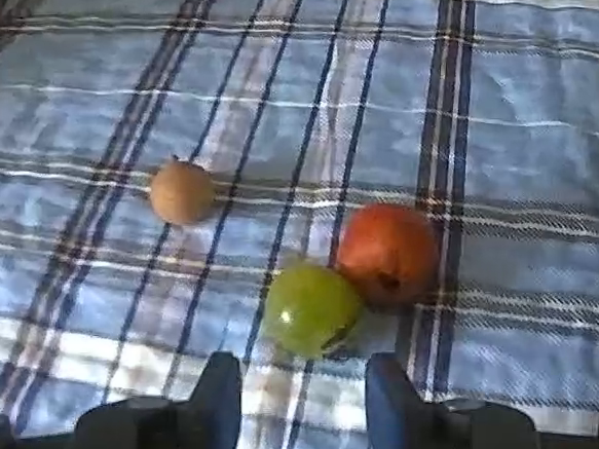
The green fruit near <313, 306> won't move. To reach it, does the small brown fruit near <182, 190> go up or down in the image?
down
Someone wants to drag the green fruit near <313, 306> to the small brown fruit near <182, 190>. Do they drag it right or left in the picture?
left
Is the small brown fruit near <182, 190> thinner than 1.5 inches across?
Yes.
